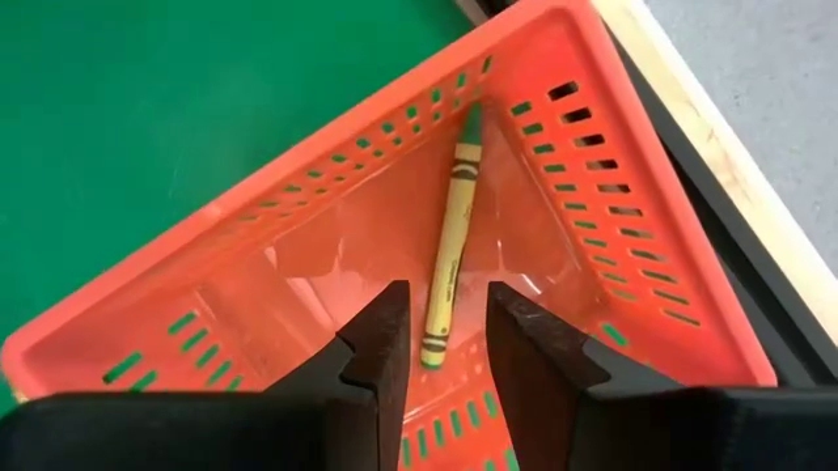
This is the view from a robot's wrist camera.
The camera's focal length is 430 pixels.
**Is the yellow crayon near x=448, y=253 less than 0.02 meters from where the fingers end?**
nope

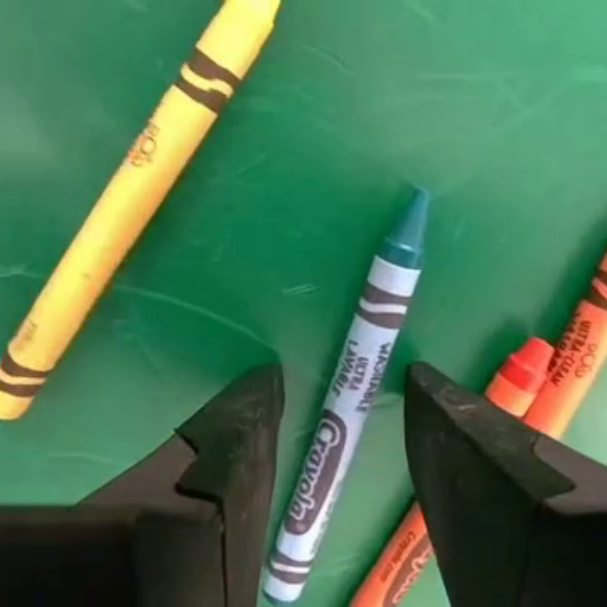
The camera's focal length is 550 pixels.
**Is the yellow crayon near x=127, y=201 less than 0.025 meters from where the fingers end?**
nope

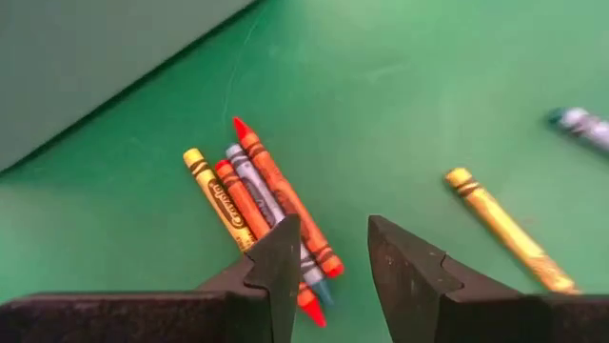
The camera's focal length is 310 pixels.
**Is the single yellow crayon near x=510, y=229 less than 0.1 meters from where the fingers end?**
yep

